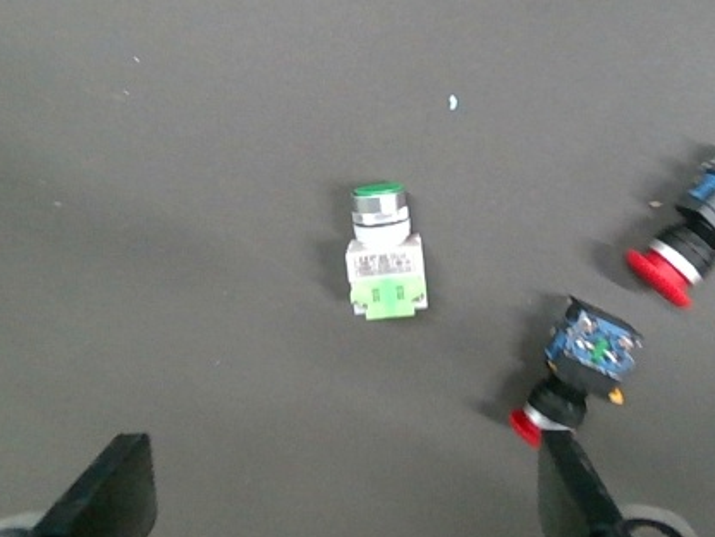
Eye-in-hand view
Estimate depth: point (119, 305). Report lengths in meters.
approximately 0.364 meters
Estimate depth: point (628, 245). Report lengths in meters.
approximately 0.337 meters
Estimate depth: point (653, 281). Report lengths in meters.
approximately 0.317 meters
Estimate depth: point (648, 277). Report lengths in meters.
approximately 0.320 meters
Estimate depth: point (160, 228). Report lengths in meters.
approximately 0.351 meters
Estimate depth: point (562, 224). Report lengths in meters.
approximately 0.337 meters
